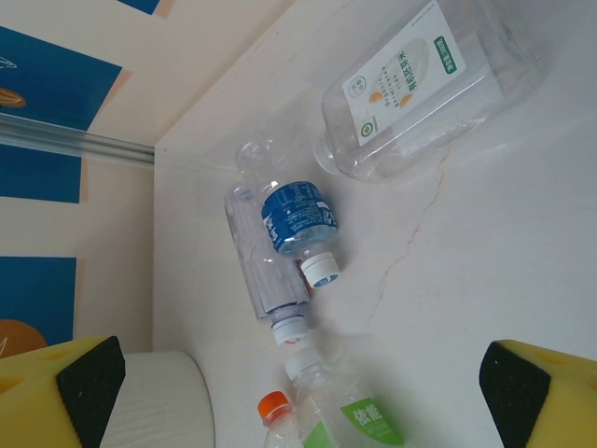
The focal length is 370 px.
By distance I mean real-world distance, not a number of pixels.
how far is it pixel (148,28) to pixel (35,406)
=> A straight line from pixel (148,28) to pixel (35,406) would be 0.52 m long.
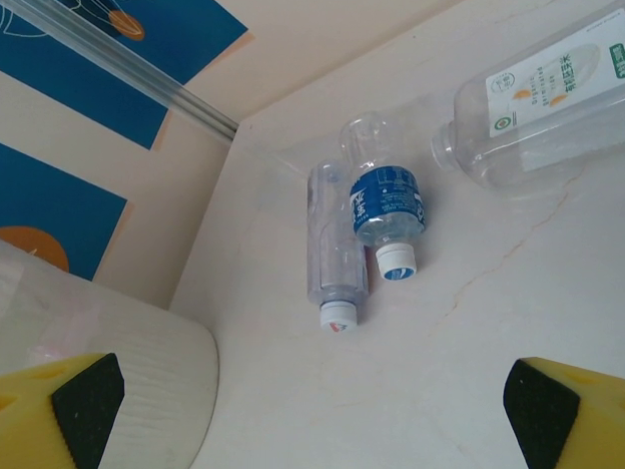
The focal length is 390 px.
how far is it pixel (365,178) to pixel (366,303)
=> A straight line from pixel (365,178) to pixel (366,303) would be 0.11 m long.
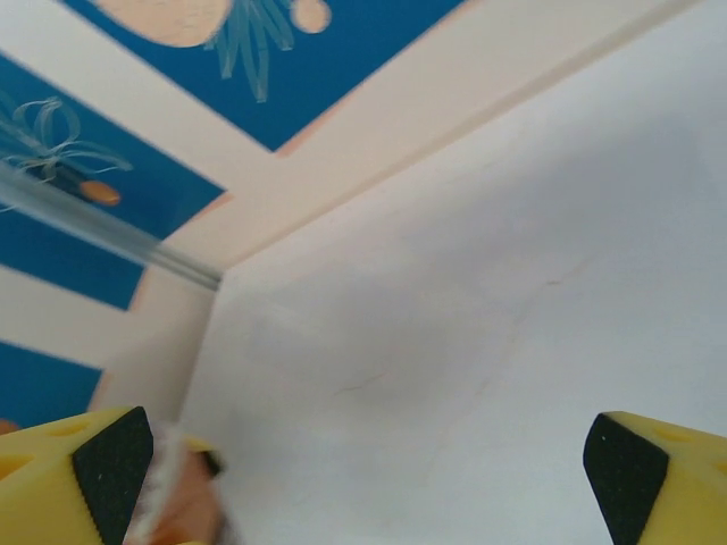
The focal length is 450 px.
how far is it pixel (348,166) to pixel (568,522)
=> A straight line from pixel (348,166) to pixel (568,522) would be 0.47 m long.
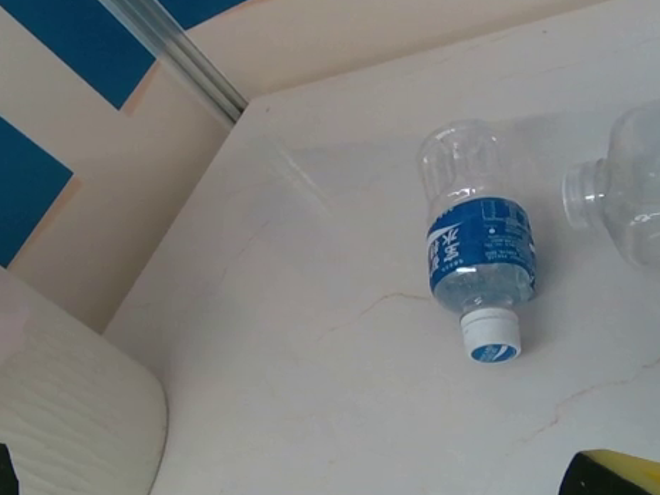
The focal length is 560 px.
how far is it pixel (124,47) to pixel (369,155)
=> A straight line from pixel (124,47) to pixel (369,155) would be 0.41 m long.
